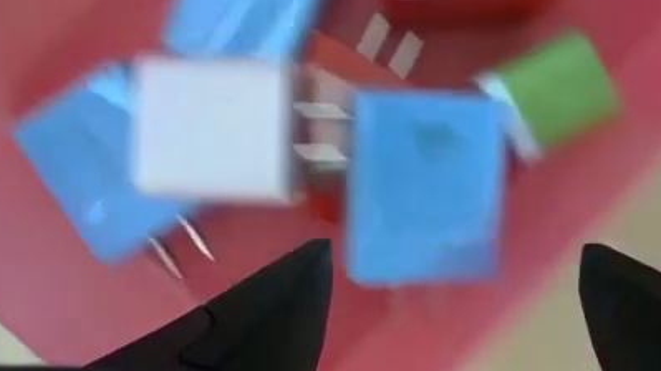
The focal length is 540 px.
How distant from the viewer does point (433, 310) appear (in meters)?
0.208

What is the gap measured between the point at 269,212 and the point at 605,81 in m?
0.130

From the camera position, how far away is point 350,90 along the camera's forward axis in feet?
0.573

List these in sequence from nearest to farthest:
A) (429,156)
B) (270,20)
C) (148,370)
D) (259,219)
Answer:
(148,370) < (429,156) < (270,20) < (259,219)

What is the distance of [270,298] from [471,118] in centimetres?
9.5

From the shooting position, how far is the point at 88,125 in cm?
18.8

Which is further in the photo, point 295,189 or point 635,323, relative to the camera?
point 295,189

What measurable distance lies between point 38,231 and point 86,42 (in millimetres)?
74

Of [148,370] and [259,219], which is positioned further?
[259,219]

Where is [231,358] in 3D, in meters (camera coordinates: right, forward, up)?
(-0.011, 0.064, -0.020)

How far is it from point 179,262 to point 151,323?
0.026 m

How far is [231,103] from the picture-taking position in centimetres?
15.8

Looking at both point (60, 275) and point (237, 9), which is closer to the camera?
point (237, 9)

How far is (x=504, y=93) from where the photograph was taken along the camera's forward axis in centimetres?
16.9

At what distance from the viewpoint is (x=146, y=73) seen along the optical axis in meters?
0.162

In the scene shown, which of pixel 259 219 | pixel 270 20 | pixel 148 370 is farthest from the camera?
pixel 259 219

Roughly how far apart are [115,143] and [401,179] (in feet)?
0.322

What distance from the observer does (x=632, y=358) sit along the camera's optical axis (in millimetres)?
79

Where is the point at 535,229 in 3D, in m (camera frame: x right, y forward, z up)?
(0.080, 0.201, -0.017)

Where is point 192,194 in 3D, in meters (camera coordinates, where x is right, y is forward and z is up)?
(-0.039, 0.160, -0.002)

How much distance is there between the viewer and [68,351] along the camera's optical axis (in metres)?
0.224

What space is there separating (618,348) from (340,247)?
0.436 ft

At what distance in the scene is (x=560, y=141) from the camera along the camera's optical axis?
170 millimetres
